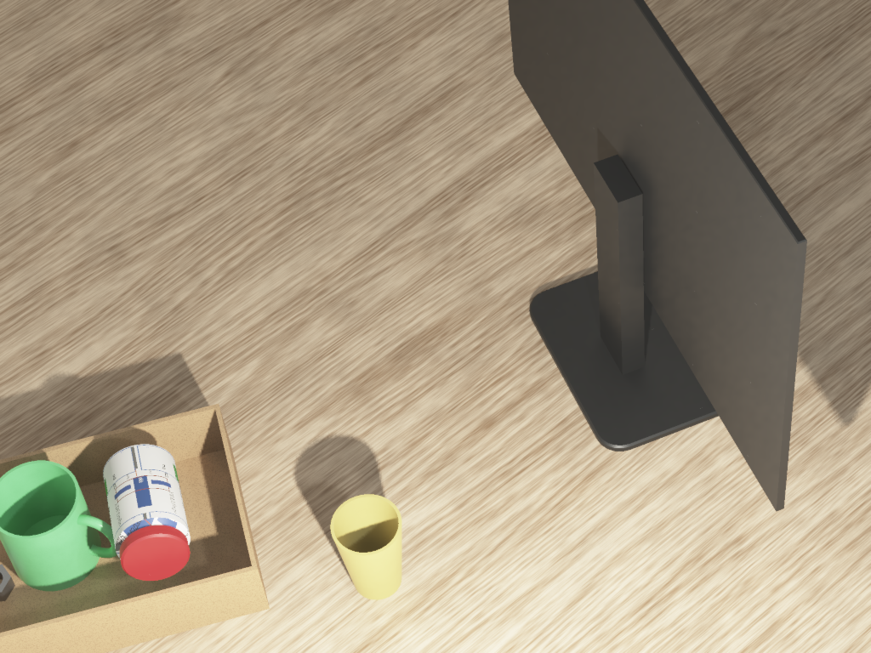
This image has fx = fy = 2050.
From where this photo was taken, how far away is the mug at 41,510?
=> about 7 feet
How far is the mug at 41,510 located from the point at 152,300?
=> about 1 foot
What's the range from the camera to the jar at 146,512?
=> about 6 feet
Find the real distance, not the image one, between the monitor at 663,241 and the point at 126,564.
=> about 2 feet
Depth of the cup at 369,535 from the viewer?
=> about 6 feet
